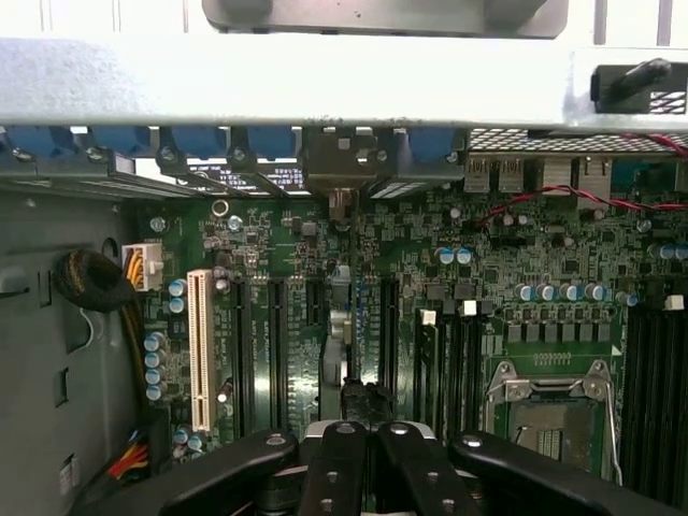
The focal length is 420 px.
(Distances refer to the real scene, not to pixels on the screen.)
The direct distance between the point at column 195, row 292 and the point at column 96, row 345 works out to 51 mm.
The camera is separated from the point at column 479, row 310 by 220 mm.
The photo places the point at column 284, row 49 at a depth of 78 mm.
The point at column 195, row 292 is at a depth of 219 mm.
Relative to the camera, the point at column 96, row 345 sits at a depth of 199 mm.
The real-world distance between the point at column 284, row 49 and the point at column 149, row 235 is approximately 178 mm.
